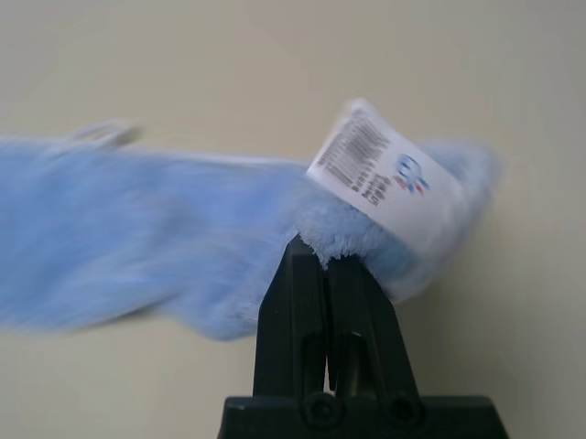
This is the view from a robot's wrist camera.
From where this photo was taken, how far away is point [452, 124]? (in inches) Close to 9 inches.
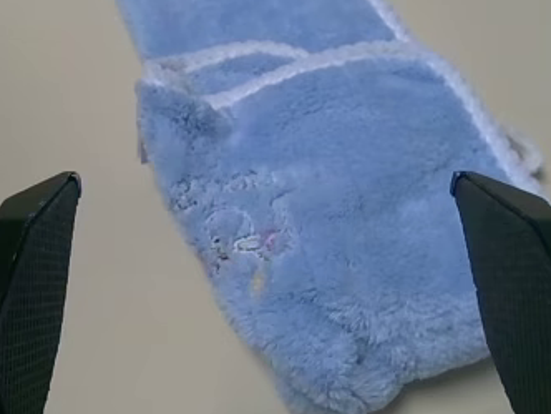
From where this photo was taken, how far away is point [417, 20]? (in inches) Close to 12 inches.
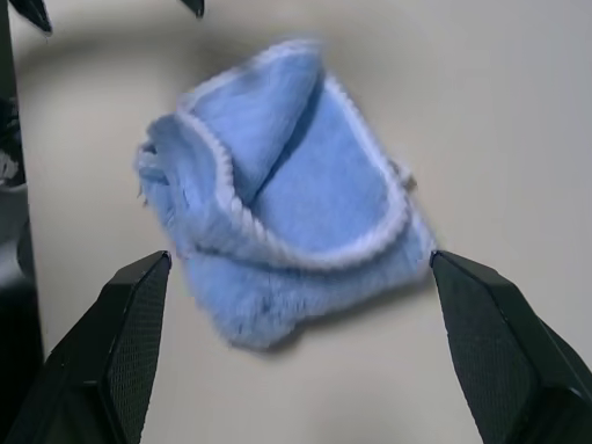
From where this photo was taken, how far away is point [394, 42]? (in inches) Close to 13 inches.
